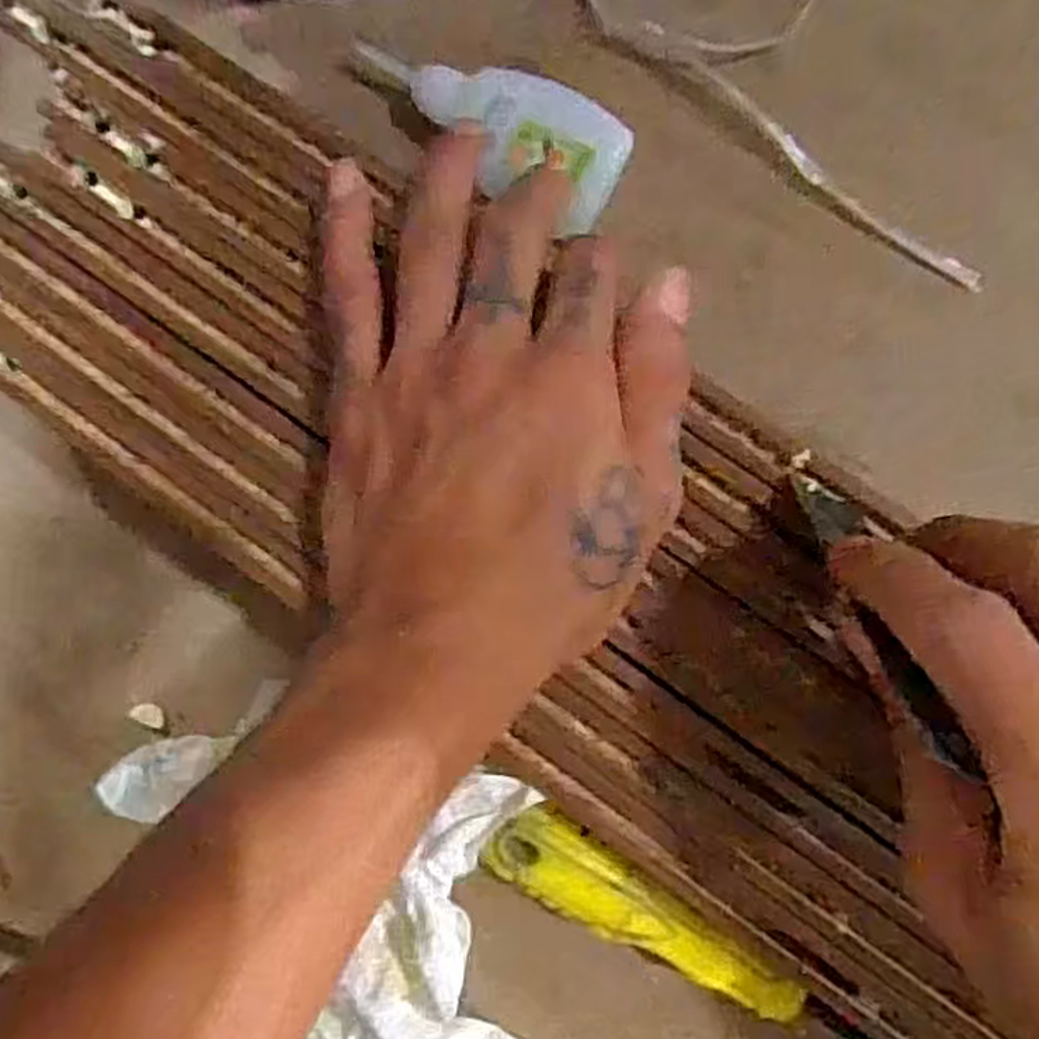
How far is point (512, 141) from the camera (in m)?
0.299
